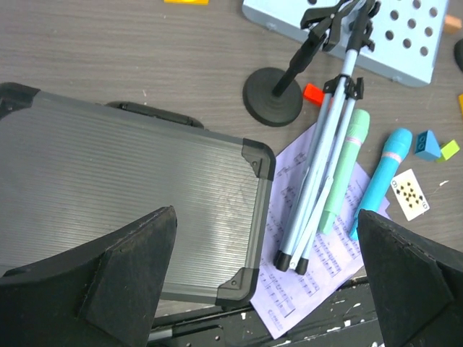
Q1. Trimming the picture strip by strip from its top, does the green microphone survive longer than the card at pixel (404,183)?
A1. no

Q2. Pulling a blind down over this picture from the top, which disappears first: the card at pixel (404,183) or the green microphone?
A2. the green microphone

Q3. If the right half of the photo were blacked out, could you still see the card at pixel (404,183)?
A3. no

